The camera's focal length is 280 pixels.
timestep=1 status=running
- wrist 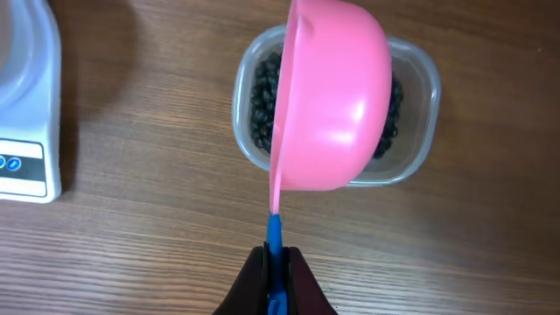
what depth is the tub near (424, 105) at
approximately 23.0 centimeters
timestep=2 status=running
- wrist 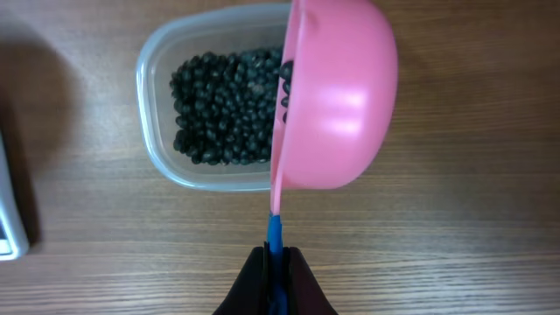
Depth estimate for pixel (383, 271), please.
approximately 27.7 centimeters
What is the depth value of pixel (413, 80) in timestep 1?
approximately 23.8 centimeters
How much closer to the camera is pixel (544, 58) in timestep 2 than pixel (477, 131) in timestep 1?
6.2 centimeters
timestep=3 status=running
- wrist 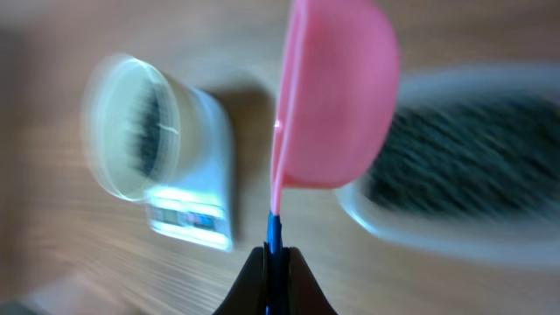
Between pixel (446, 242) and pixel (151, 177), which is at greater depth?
pixel (151, 177)
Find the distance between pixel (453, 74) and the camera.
approximately 24.4 centimeters
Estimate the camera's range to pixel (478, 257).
approximately 24.0 centimeters
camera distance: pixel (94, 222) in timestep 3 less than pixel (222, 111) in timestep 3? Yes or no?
no
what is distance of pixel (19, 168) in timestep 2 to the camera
approximately 27.9 centimeters
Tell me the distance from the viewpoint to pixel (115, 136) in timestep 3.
approximately 39.7 centimeters
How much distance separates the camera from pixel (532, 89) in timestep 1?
approximately 30.5 centimeters
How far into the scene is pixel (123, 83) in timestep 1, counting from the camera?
approximately 27.9 centimeters
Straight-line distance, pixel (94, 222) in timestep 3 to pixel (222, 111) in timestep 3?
approximately 42.8 centimeters
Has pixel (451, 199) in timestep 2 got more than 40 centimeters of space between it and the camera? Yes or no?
no
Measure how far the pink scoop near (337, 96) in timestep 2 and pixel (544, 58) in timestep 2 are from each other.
approximately 28.8 centimeters
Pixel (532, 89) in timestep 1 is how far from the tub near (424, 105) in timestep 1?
approximately 17.7 centimeters
